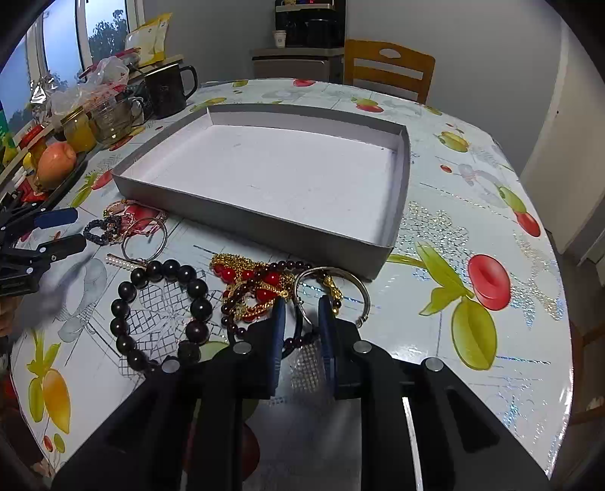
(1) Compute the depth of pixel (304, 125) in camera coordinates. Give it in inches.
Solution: 10.6 inches.
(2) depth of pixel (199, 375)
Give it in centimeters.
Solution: 6.7 centimeters.
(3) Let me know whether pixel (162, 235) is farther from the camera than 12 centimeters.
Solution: Yes.
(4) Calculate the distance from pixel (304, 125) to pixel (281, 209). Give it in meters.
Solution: 0.151 meters.
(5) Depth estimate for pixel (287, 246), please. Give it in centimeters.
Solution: 15.3 centimeters.
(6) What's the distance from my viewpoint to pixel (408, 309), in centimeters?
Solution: 13.5 centimeters.
